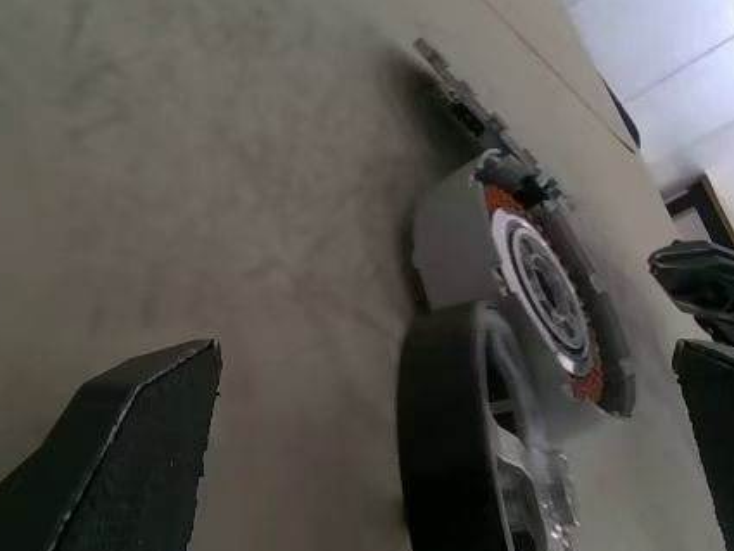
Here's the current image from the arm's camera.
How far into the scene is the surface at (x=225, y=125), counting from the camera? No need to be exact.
16 cm

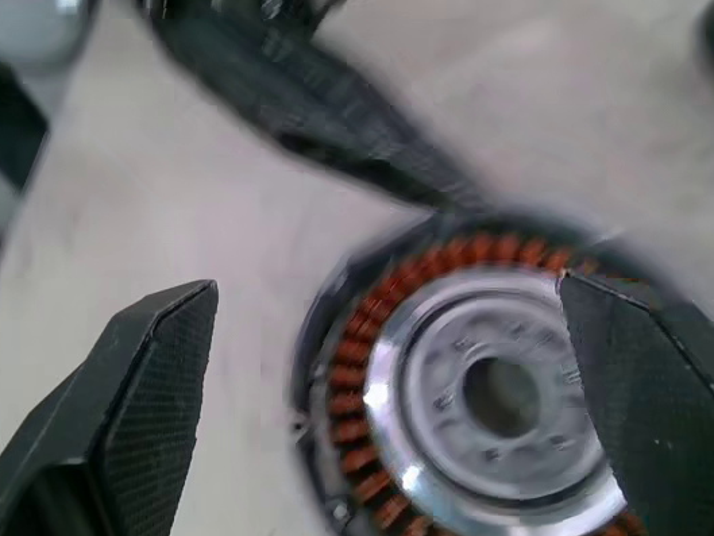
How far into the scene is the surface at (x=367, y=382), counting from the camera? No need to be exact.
13 cm

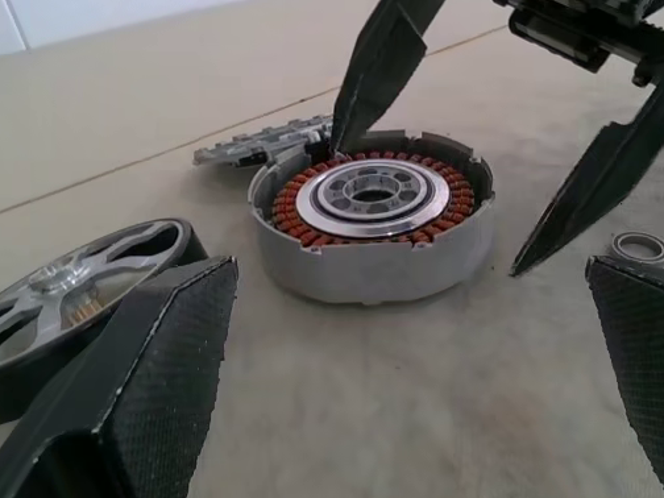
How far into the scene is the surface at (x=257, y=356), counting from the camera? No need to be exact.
17 cm

